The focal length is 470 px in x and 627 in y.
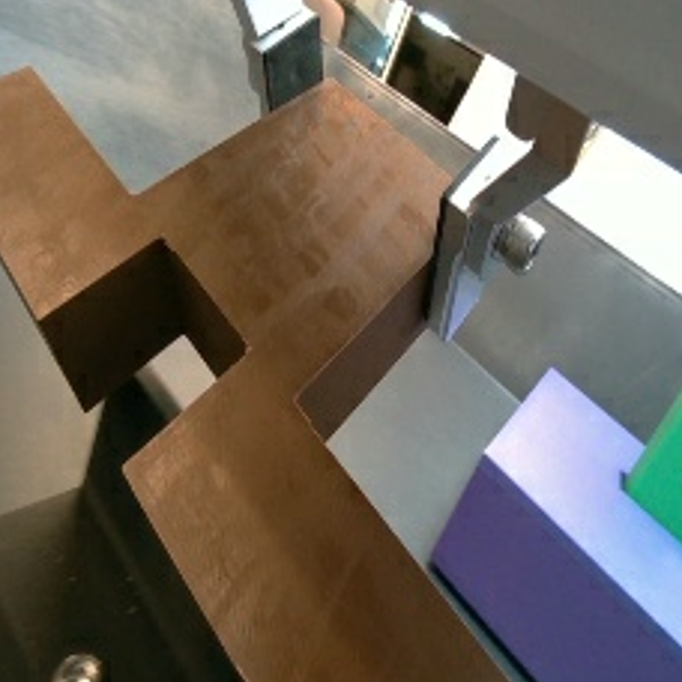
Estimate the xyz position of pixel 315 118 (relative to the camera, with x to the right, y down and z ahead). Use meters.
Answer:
(-0.007, -0.049, 0.135)

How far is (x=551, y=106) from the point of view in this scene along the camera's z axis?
0.287 ft

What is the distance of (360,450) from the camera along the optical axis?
27.0 cm

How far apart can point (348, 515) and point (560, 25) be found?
0.06 meters

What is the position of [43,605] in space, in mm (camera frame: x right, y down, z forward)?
(-79, 52, 123)

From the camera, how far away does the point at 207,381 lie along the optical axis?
24.2 centimetres

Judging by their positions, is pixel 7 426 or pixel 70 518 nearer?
pixel 70 518

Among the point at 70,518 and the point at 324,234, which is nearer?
the point at 324,234

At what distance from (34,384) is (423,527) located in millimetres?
187

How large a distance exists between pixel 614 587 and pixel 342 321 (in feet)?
0.51

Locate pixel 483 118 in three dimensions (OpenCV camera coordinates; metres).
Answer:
(0.170, -0.201, 0.552)

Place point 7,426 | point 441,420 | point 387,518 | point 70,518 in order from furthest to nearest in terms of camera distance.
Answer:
1. point 441,420
2. point 387,518
3. point 7,426
4. point 70,518

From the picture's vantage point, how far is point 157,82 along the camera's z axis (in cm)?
33.2

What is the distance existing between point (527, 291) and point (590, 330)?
6.6 centimetres

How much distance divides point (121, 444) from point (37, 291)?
54mm

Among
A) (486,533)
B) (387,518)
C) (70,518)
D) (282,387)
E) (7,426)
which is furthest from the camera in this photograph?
(387,518)

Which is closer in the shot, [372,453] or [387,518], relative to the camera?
[387,518]

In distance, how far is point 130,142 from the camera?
0.30 m

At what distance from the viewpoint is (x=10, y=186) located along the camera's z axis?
4.15 inches

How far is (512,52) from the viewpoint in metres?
0.07

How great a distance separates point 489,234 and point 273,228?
0.05 meters

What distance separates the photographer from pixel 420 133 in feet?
1.78

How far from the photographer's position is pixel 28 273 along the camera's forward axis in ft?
0.32
